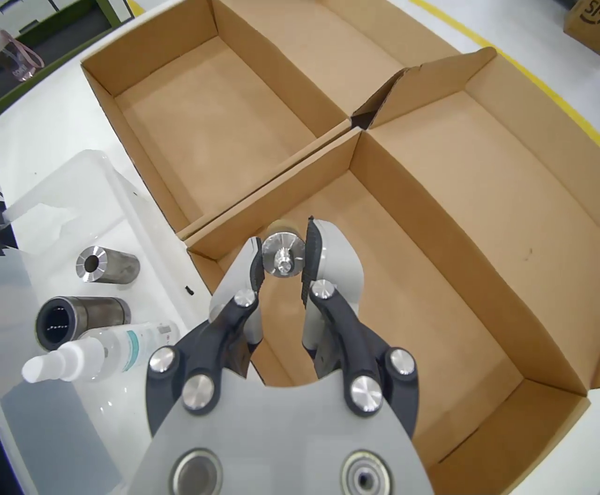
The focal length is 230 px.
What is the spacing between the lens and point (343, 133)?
0.227m

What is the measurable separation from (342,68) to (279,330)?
318 millimetres

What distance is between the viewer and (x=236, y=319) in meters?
0.080

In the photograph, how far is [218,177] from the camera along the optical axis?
0.290m

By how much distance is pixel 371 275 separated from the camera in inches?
9.79

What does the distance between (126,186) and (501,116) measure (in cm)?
45.0

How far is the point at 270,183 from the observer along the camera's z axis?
0.214 meters

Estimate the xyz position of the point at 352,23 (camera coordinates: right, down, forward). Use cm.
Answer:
(10.2, -35.5, 35.2)

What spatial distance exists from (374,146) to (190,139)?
244 millimetres

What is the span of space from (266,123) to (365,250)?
215mm

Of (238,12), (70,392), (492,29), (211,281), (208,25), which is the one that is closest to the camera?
(211,281)

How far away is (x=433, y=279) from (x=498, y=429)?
155mm

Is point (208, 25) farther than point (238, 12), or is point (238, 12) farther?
point (208, 25)

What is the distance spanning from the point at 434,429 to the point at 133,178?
1.525ft

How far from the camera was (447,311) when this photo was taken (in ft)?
0.767

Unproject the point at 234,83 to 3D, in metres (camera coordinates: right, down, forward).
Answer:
(-0.086, -0.228, 0.327)

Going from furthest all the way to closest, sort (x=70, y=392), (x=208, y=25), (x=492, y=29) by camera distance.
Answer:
(x=492, y=29) → (x=208, y=25) → (x=70, y=392)

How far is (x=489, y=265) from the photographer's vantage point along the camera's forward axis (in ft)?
0.603

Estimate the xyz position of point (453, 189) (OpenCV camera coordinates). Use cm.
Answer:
(15.4, -4.5, 20.7)

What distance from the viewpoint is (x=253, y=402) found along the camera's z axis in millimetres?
55

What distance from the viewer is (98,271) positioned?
0.720 feet

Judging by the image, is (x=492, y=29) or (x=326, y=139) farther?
(x=492, y=29)

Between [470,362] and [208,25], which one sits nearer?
[470,362]
